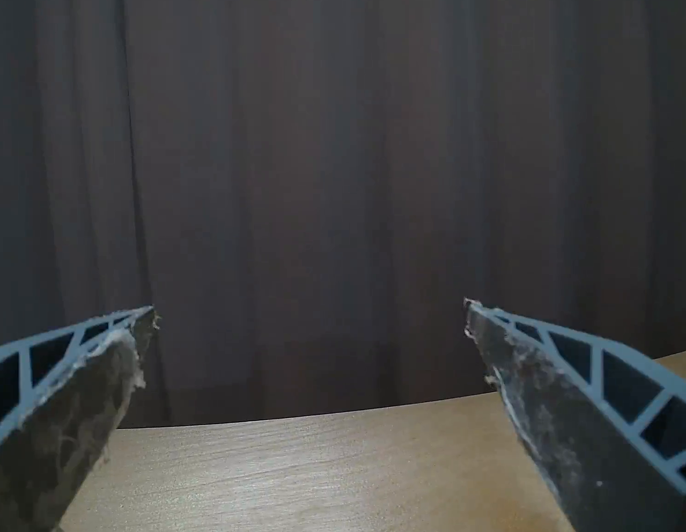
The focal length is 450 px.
distance camera to point (74, 411) (centimetres)	8
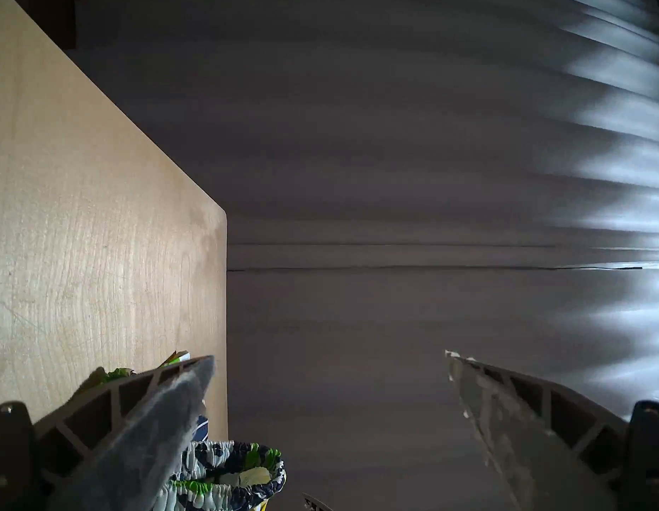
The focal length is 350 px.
distance camera to point (377, 0) (centimetres)	117
